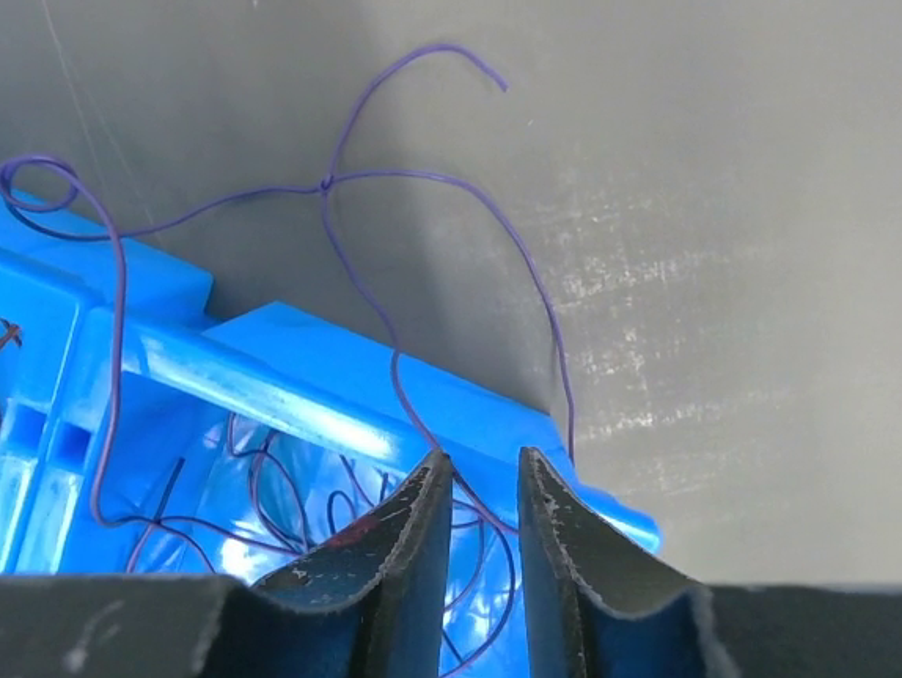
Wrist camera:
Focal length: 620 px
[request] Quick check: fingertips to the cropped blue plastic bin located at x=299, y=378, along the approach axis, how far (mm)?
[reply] 17
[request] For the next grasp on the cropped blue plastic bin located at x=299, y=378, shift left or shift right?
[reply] left
